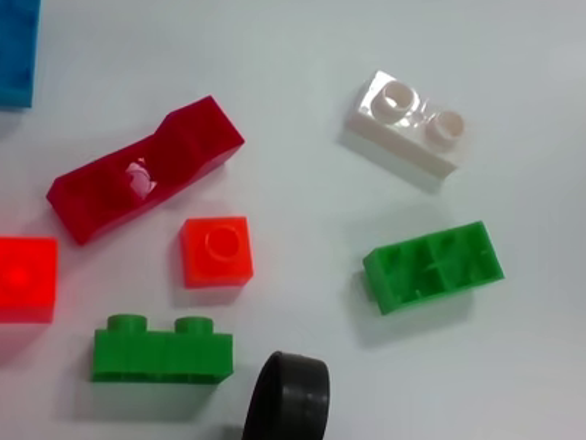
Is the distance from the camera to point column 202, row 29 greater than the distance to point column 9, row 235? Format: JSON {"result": true}
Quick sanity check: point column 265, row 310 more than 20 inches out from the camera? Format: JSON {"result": false}
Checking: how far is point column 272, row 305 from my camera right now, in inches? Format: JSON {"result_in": 8.8}
